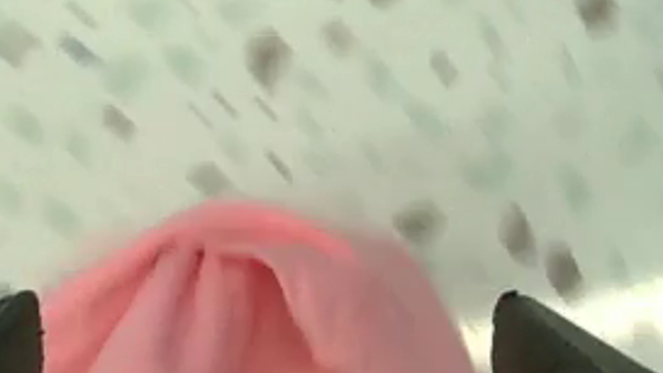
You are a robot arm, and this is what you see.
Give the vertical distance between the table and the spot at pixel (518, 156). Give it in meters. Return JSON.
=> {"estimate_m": 0.000}
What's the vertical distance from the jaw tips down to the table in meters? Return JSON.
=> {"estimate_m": 0.243}
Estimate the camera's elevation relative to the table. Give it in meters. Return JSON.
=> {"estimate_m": 0.388}
